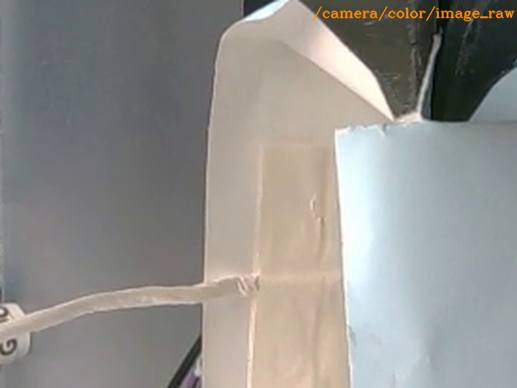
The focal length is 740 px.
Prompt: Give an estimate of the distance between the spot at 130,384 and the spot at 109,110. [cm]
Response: 24.9 cm

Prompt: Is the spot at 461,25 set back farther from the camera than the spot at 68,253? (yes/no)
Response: no

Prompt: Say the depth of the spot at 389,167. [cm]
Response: 11.0 cm

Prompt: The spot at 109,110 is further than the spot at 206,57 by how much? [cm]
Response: 11.0 cm

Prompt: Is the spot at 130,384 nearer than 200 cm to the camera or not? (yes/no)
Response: yes

